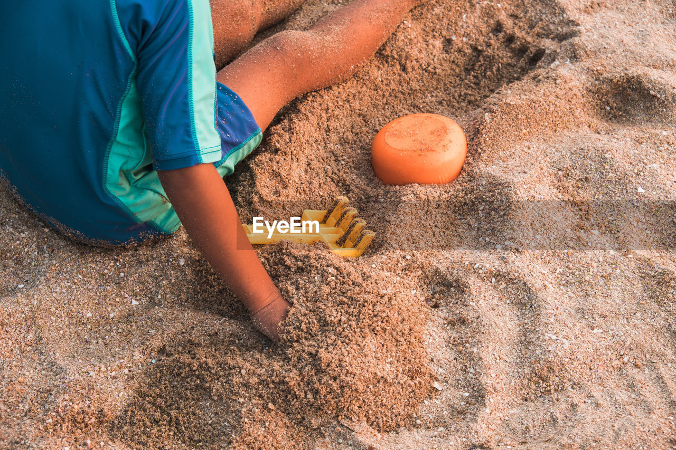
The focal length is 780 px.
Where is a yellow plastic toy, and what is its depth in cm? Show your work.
Location: (321, 229)
Endpoints: (246, 230), (374, 233)
Size in the image = sqrt((374 - 246)^2 + (233 - 230)^2) = 128 px
Actual size: about 15.0 cm
Depth = focal length * actual size / size in the image = 780 * 15.0 / 128 = 91.4 cm
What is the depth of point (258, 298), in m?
0.79
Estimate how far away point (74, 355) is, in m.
0.79
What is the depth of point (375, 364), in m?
0.75
